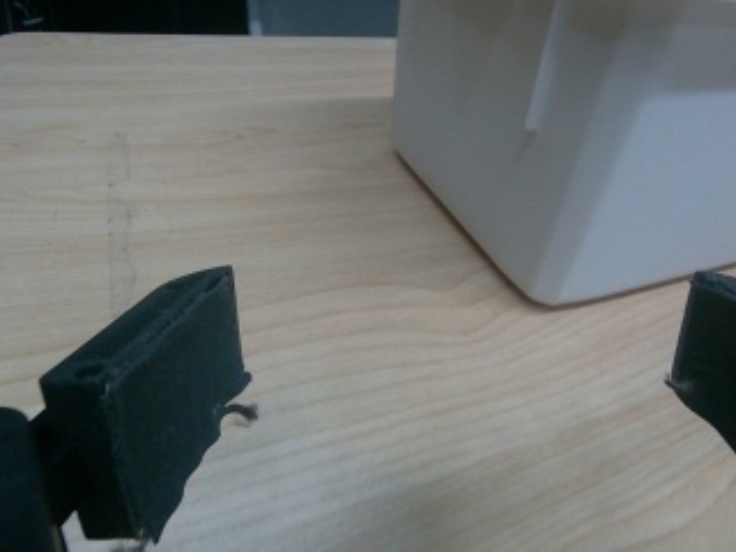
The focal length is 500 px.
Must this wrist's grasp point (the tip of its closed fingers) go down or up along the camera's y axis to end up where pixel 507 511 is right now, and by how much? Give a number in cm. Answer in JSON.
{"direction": "down", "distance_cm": 5.7}

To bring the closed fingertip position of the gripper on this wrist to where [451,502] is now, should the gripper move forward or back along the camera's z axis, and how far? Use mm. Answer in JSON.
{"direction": "forward", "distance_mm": 23}

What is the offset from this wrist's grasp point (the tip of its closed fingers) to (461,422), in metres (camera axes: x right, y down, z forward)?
(0.010, 0.039, 0.044)

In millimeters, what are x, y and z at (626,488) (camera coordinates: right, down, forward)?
(76, 63, 140)

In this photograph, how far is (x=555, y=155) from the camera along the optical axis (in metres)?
0.16

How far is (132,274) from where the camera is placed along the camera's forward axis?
201 mm

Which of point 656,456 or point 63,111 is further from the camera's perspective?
point 63,111

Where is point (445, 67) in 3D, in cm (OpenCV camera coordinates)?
(3.4, -9.2, 21.9)

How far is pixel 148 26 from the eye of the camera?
1.29m

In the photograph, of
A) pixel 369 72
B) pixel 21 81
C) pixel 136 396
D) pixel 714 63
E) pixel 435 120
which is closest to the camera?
pixel 136 396

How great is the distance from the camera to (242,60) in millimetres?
402

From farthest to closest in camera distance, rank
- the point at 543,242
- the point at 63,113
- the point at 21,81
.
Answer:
the point at 21,81
the point at 63,113
the point at 543,242

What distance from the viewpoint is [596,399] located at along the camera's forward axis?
0.541 ft

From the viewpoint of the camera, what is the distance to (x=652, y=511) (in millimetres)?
135

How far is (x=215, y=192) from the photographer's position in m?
0.25

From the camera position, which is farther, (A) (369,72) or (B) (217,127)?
(A) (369,72)

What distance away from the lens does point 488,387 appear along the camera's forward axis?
0.17 metres

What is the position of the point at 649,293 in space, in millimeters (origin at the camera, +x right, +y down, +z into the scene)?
(125, 8, 211)

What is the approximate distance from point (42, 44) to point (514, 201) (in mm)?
385

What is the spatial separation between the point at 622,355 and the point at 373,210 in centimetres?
13.0

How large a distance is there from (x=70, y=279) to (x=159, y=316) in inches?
5.65

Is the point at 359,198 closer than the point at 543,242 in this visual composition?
No

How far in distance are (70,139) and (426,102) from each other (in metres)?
0.19

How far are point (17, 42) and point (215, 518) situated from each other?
410 millimetres

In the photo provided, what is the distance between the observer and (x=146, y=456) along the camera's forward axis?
7.0cm

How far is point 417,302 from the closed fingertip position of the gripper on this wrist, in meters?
0.09

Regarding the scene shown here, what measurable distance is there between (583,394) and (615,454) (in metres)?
0.02
